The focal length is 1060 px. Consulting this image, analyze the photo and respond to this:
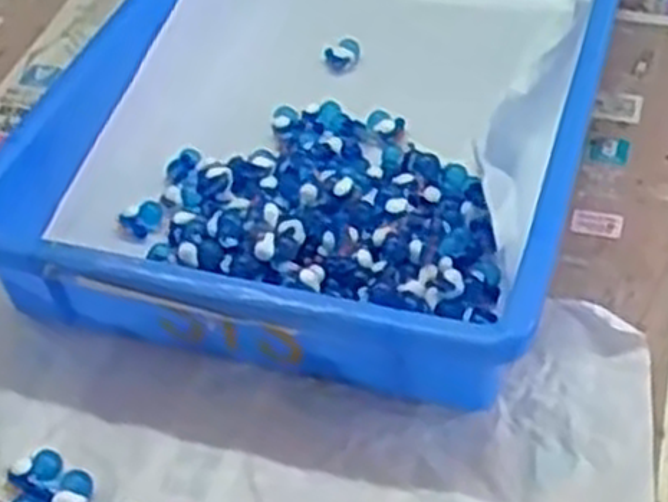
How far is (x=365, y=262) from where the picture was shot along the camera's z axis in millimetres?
454

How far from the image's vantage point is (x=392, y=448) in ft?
1.37

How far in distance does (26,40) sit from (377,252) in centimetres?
29.9

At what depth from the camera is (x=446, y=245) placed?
1.522 ft

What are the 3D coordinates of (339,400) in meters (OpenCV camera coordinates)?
(0.002, 0.061, 0.434)

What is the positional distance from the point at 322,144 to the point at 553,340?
155mm

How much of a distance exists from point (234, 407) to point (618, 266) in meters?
0.18

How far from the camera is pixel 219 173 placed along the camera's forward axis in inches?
19.95

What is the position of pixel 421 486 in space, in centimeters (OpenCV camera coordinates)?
(3.3, 8.9, 40.2)

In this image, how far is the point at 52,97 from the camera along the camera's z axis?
1.632ft

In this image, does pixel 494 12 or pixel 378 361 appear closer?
pixel 378 361

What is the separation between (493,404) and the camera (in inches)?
16.79

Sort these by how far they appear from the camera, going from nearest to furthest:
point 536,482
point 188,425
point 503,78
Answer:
point 536,482, point 188,425, point 503,78

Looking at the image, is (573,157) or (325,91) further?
(325,91)

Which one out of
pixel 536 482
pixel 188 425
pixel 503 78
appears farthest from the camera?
pixel 503 78

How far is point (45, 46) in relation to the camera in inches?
25.14

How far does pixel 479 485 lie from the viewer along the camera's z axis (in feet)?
1.30

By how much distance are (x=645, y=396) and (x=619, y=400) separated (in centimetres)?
1.1

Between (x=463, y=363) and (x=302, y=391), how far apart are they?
8.1 cm

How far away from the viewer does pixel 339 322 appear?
1.276ft

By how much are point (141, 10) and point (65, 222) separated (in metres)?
0.13

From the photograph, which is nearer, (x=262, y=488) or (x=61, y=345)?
(x=262, y=488)

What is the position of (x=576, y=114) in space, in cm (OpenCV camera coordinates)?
(10.8, -6.1, 46.9)
